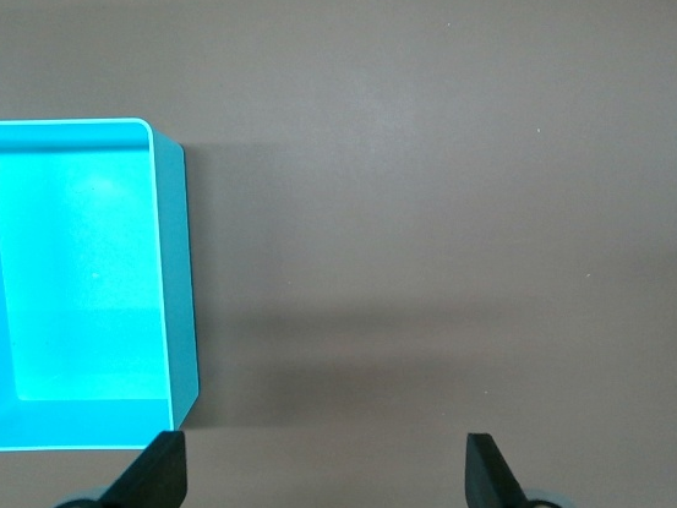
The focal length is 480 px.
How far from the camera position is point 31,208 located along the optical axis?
556 millimetres

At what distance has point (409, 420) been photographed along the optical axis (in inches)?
22.23

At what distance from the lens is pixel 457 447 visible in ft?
1.856

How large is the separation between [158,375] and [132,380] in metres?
0.032

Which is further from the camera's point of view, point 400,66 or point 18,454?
point 18,454

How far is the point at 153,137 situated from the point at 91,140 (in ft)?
0.375

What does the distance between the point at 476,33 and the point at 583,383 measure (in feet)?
1.377

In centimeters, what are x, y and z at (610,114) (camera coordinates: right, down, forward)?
(30.0, -15.4, 51.0)

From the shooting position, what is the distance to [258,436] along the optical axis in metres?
0.577

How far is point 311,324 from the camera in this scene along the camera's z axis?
55.6 cm

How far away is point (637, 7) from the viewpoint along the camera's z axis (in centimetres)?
49.6

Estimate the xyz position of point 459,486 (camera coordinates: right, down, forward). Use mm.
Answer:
(150, 288, 572)

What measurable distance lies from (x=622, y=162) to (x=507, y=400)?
0.304m

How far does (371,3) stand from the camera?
50.9 cm

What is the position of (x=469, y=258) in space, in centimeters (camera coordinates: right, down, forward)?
(15.0, 0.6, 53.7)

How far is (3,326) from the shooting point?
1.848ft

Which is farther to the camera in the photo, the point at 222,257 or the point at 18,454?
the point at 18,454

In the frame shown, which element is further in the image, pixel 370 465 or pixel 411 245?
pixel 370 465

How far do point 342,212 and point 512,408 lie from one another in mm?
310

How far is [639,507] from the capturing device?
56.4 centimetres

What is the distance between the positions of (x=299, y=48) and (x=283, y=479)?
506 millimetres
